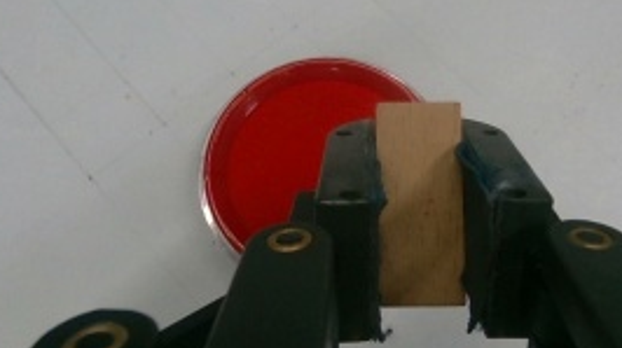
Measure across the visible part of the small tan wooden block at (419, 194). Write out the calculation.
Actual size ≈ 3.9 cm
Edges: (418, 103), (422, 304)
Size in pixels = sqrt((422 - 418)^2 + (304 - 103)^2) = 201 px
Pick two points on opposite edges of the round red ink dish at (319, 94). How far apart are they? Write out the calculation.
Actual size ≈ 7.0 cm
Edges: (204, 209), (365, 63)
Size in pixels = sqrt((365 - 204)^2 + (209 - 63)^2) = 217 px
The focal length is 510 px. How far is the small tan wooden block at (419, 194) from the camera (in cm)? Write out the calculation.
Depth = focal length * actual size / size in pixels = 510 * 3.9 / 201 = 9.9 cm
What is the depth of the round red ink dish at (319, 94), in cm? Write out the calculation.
Depth = focal length * actual size / size in pixels = 510 * 7.0 / 217 = 16.5 cm
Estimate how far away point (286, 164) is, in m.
0.162
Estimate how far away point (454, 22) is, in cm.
19.4
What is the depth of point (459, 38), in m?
0.192
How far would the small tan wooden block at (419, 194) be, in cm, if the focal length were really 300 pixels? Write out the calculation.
Depth = focal length * actual size / size in pixels = 300 * 3.9 / 201 = 5.8 cm
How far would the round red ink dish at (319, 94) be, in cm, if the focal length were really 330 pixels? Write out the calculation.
Depth = focal length * actual size / size in pixels = 330 * 7.0 / 217 = 10.6 cm
